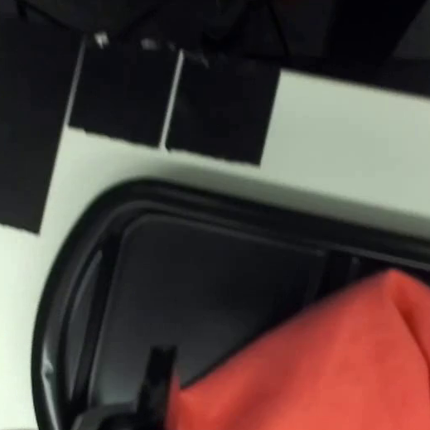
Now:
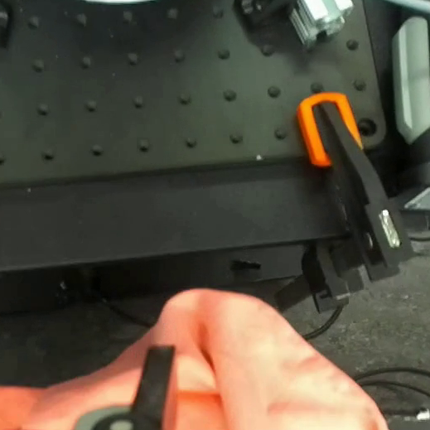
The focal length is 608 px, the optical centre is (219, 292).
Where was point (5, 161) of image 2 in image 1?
out of view
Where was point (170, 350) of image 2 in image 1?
moved
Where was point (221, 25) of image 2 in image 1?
out of view
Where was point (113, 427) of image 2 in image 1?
on the gripper
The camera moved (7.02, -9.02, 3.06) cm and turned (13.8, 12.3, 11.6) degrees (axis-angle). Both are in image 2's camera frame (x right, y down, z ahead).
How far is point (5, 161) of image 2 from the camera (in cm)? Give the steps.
In image 1: out of view, so can't triangulate
Depth by eye ≈ 31.4 cm
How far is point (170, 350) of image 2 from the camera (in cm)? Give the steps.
In image 1: it moved, so can't triangulate
Depth by eye ≈ 15.0 cm
